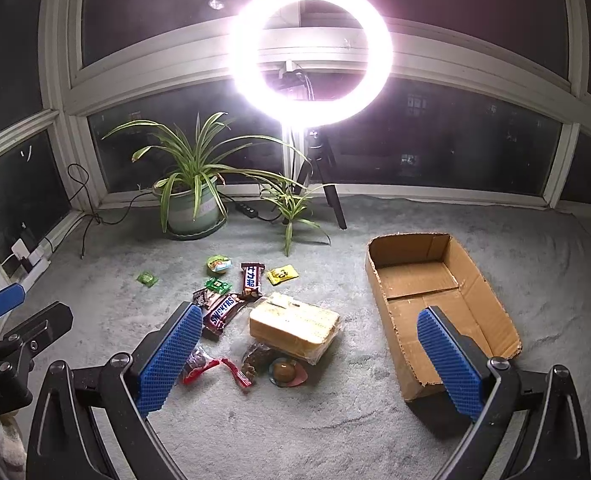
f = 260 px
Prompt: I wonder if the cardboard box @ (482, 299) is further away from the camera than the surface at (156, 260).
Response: no

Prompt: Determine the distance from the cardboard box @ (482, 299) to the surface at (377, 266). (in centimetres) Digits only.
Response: 19.3

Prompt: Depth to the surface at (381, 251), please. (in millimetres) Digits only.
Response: 427

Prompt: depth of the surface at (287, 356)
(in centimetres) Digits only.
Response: 31.5

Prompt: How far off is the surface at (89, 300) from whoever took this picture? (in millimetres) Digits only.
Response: 395

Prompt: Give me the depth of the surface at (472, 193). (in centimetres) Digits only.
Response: 62.6

